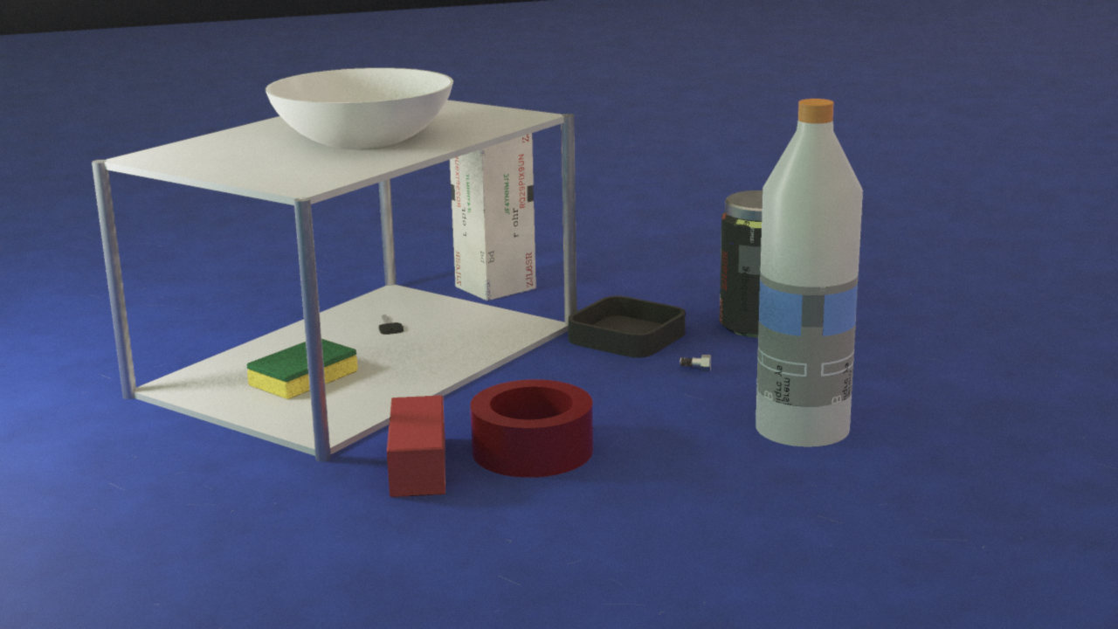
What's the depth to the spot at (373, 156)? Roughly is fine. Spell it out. Five feet.
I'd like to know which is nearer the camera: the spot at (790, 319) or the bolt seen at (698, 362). The spot at (790, 319).
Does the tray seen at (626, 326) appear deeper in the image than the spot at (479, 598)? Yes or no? Yes.
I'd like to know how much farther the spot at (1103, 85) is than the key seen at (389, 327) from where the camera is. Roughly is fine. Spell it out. Four feet.
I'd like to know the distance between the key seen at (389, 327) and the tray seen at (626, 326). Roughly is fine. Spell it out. One foot.
